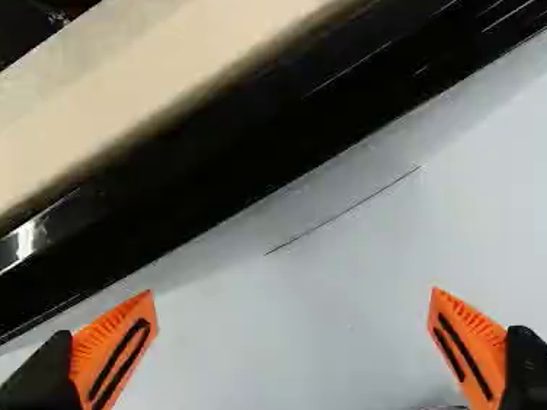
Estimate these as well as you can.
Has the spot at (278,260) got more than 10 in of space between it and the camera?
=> yes
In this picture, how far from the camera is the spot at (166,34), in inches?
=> ~5.2 in
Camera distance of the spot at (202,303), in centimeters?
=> ~96.5 cm
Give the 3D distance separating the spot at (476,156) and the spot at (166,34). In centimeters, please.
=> ~92.8 cm
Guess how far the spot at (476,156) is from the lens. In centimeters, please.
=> ~87.1 cm
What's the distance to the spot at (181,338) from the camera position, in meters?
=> ~0.973 m
